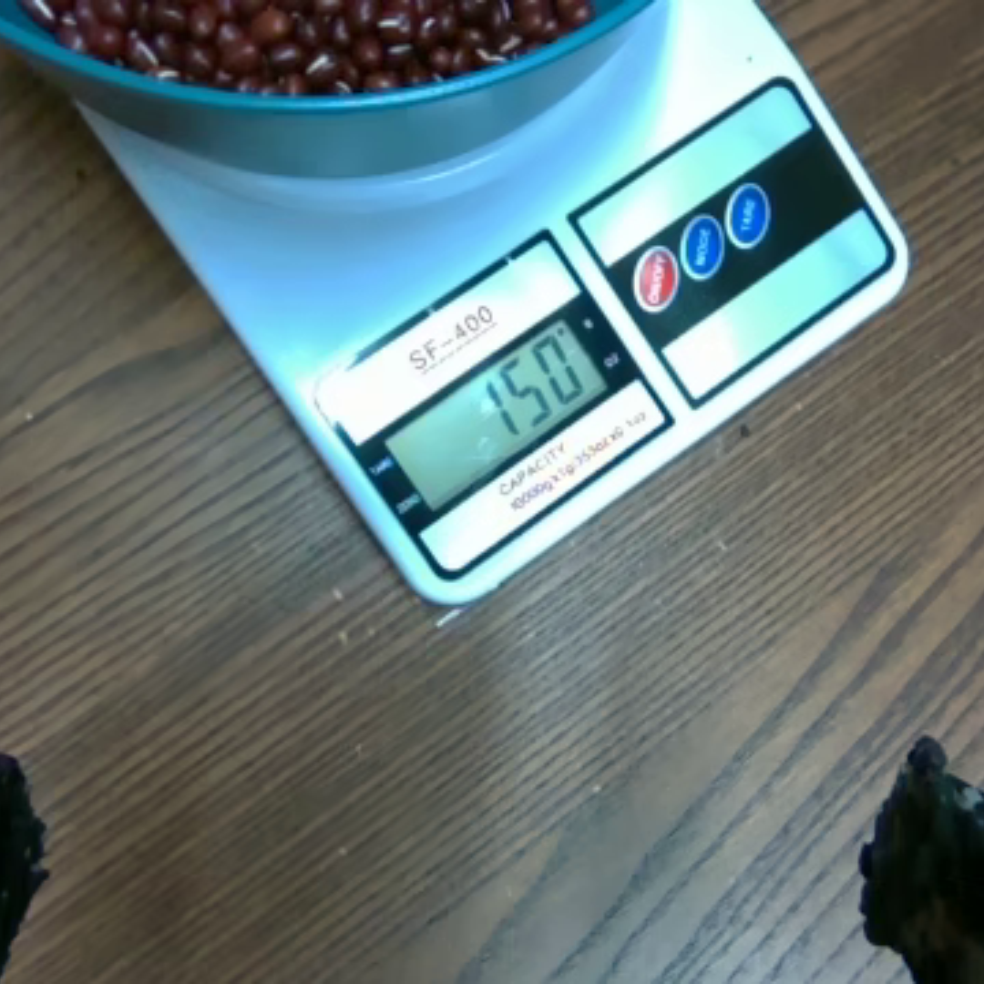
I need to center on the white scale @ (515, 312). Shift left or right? right
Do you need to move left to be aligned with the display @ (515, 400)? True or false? false
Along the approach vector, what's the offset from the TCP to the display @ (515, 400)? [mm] 127mm
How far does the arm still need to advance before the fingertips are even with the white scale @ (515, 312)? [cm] 13.6cm
